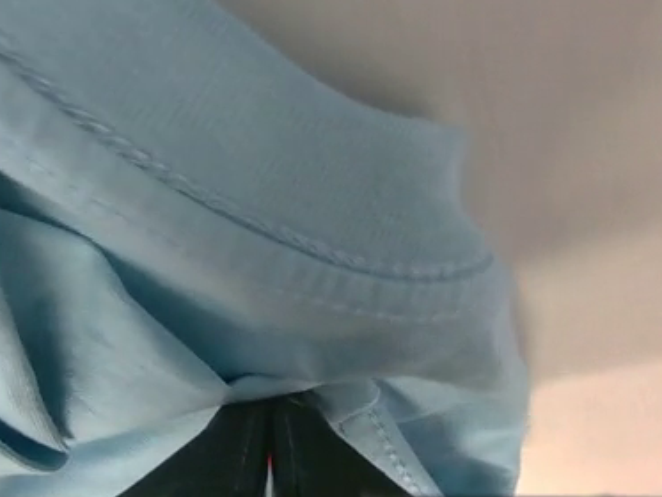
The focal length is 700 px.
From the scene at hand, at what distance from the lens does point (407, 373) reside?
0.122 m

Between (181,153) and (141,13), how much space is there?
0.017 meters

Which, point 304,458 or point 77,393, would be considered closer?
point 304,458

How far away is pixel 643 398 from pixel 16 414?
5.18 inches

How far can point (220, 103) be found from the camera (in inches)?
3.50

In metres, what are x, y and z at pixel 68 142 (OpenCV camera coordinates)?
(-0.033, -0.013, 0.086)

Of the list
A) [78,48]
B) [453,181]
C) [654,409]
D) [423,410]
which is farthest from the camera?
[654,409]

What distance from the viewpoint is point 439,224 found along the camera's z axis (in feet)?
0.344

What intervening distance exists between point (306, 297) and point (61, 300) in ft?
0.123

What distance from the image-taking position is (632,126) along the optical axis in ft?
0.338

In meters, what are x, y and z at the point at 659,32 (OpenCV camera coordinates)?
(0.041, -0.027, 0.093)

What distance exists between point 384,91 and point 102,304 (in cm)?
5.1

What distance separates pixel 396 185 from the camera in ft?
0.328

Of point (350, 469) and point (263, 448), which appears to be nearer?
point (350, 469)

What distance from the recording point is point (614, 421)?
165mm

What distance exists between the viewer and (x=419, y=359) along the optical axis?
0.119 meters

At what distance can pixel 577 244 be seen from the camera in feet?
0.395

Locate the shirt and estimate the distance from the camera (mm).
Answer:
(160, 178), 91 mm
